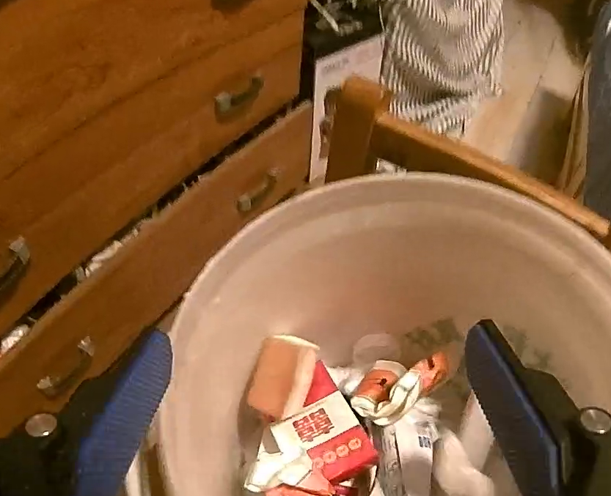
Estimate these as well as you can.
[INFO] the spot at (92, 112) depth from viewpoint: 42.1 centimetres
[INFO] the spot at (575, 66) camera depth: 155.0 centimetres
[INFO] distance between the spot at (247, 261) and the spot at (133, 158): 37.5 centimetres
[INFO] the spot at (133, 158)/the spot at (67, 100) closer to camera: The spot at (67, 100)
